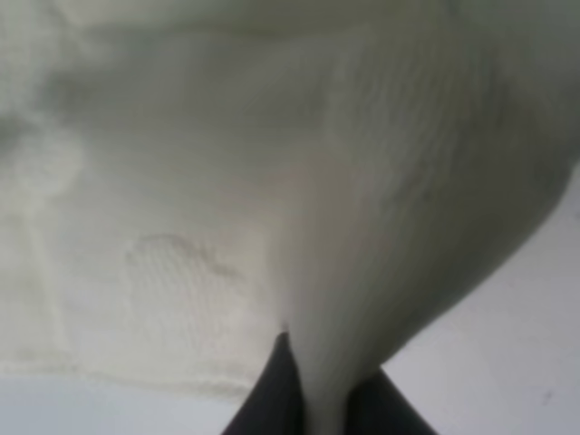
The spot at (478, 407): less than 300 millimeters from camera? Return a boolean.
true

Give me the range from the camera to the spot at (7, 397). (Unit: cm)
I'd say 17.2 centimeters.

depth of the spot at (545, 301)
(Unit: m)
The camera is 0.133 meters from the spot at (545, 301).

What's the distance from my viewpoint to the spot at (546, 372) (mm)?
Roughly 141 millimeters.

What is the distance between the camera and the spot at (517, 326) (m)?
It's 0.137 meters away.

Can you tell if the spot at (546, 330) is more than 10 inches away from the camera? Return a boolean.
false

